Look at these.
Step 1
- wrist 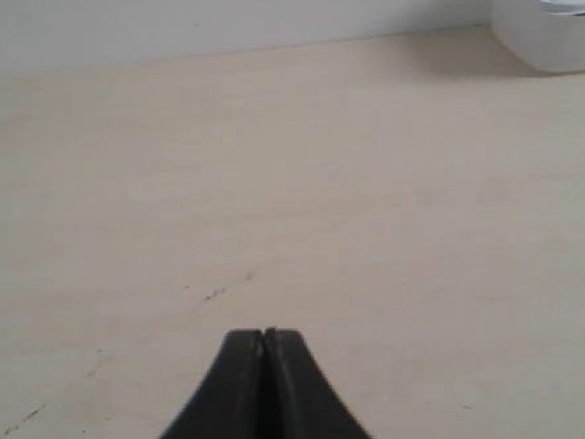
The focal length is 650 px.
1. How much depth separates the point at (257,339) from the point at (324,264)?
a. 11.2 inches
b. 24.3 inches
a
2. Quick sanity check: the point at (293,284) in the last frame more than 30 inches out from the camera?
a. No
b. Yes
a
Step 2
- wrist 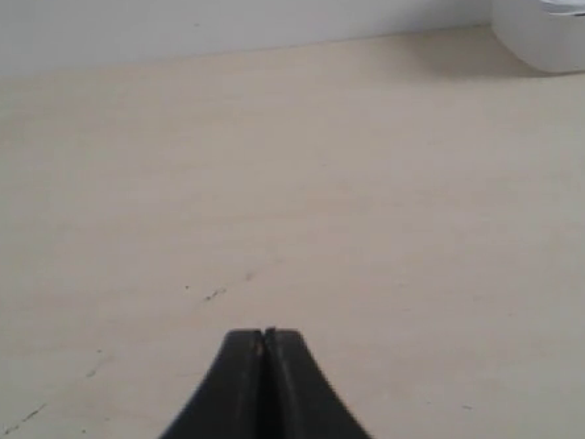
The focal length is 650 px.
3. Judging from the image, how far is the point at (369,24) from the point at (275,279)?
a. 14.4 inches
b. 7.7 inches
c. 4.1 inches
a
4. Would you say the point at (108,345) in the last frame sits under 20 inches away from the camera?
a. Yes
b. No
a
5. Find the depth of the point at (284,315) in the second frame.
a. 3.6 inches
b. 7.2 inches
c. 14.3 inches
c
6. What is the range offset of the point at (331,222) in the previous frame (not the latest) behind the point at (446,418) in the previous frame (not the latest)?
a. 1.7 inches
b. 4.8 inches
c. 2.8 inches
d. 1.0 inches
b
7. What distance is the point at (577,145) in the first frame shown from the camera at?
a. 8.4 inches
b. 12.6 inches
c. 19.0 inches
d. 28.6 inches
c
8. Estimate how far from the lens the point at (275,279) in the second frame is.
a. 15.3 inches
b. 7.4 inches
a
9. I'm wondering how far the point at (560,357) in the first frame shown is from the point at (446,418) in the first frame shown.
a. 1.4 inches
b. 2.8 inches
b
